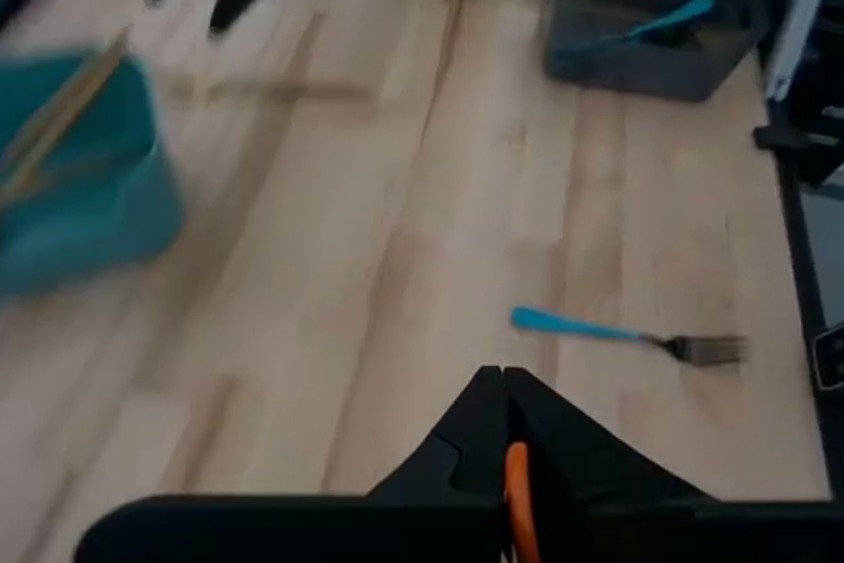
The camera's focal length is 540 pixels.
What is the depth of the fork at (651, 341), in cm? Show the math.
True size ≈ 18.0 cm
Opposite edges: (512, 322), (743, 354)
Size in the image = √((743 - 512)² + (354 - 322)²) = 233 px
Distance from the camera = focal length · true size / size in the image = 540 · 18.0 / 233 = 41.7 cm
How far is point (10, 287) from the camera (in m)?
0.345
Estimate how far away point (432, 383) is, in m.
0.366
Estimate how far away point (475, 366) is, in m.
0.377
